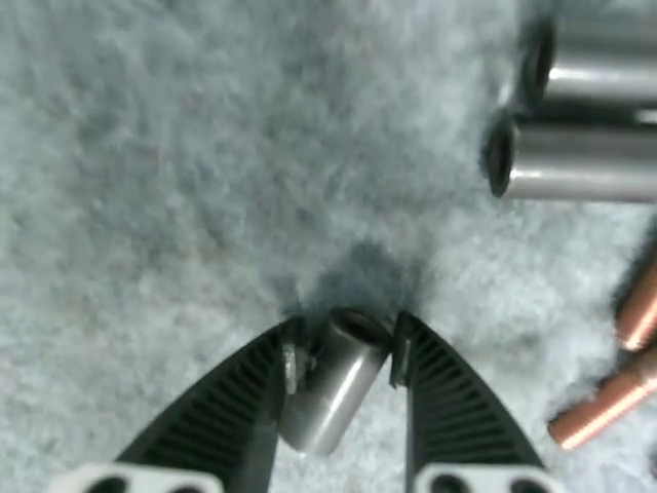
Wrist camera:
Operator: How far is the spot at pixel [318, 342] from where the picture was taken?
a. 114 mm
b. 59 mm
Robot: a
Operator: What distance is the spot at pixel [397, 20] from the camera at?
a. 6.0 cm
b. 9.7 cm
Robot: b
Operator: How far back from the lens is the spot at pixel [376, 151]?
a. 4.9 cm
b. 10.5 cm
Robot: b
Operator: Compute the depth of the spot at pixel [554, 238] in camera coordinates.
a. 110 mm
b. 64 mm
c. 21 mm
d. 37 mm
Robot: a
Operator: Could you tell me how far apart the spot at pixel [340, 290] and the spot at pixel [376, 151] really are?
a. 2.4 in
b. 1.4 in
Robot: b
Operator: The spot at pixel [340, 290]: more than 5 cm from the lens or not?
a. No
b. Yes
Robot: b
